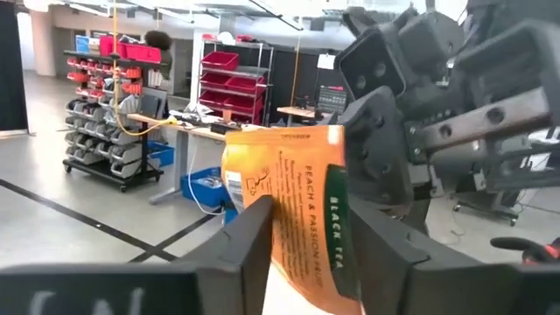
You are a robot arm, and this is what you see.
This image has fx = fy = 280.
Please determine how far apart pixel (68, 207) and pixel (9, 183) are. Answer in meters. A rough figure will do.
0.8

Please determine how far apart pixel (150, 167) and pixel (227, 55) are. Answer in meters. A rough figure will do.
2.7

Please determine how far apart pixel (44, 109) and pixel (409, 163) are. Answer in meters. A rough figure will do.
6.3

